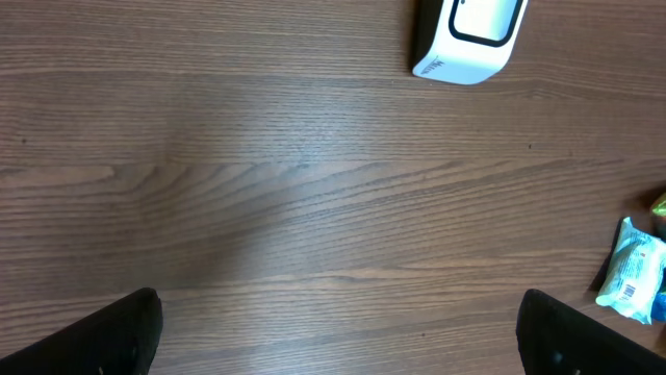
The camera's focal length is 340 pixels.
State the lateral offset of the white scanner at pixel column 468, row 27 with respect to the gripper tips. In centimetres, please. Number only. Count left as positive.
-13.0
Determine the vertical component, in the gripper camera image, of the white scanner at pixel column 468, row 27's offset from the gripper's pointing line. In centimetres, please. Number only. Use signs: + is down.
-6.9
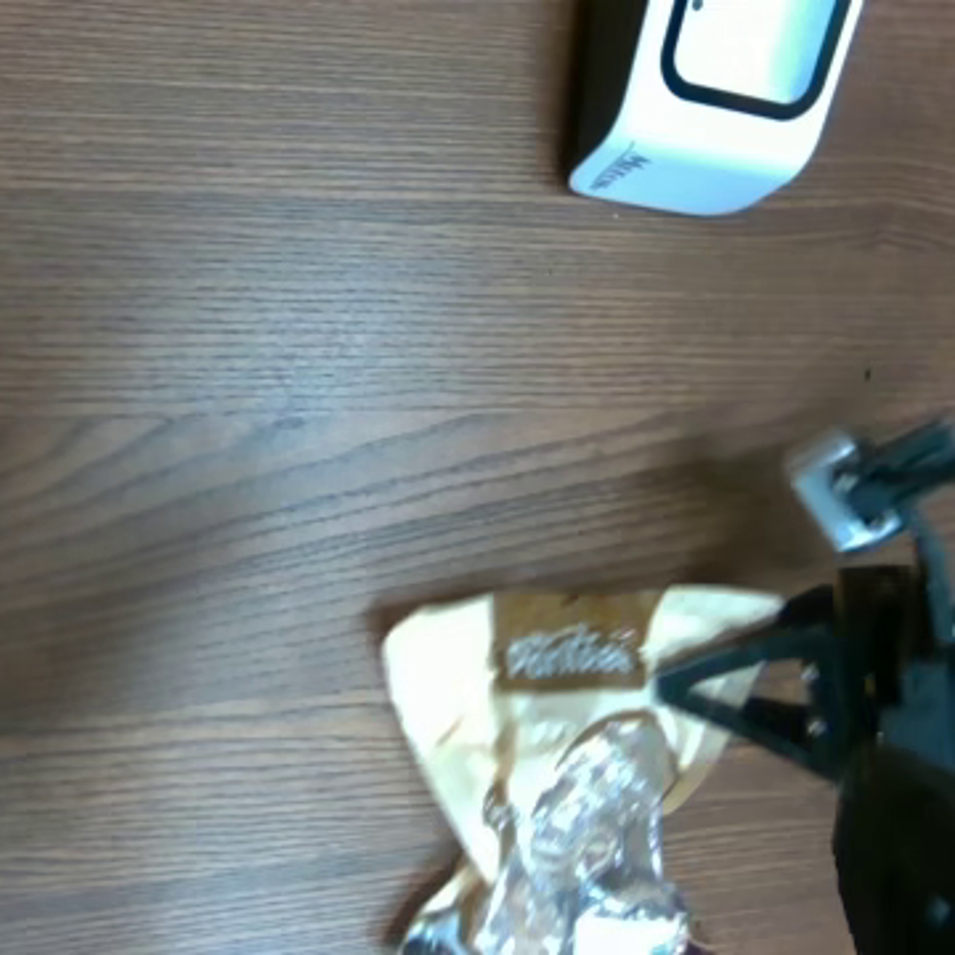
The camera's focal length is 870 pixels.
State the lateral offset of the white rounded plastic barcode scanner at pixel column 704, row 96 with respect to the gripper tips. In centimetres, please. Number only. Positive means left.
-12.8
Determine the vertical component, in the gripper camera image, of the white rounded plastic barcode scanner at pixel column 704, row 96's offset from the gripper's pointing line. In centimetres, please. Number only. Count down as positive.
-6.0
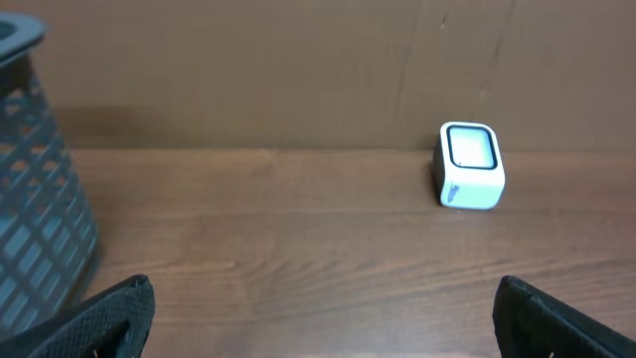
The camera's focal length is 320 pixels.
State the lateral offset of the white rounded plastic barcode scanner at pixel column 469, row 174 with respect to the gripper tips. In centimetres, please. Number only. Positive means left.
-22.3
